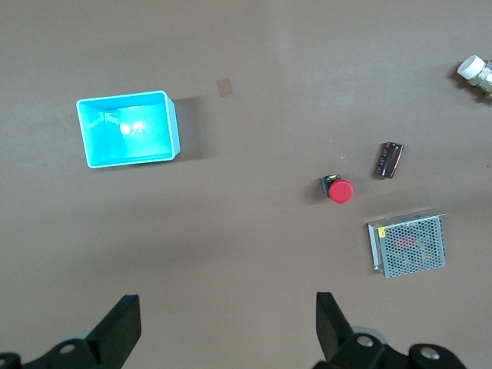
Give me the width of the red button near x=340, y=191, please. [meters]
approx. 0.039 meters
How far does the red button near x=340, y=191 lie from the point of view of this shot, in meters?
approx. 0.477 meters
